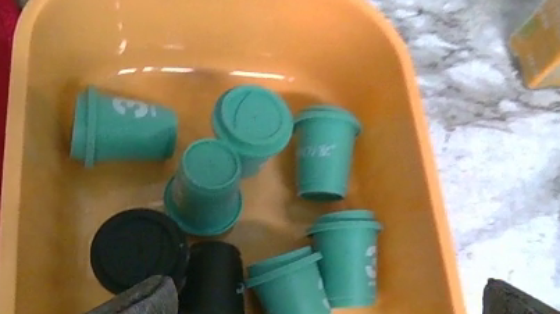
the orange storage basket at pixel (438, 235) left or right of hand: right
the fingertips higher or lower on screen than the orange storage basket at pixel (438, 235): lower
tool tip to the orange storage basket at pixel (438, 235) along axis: 6 centimetres
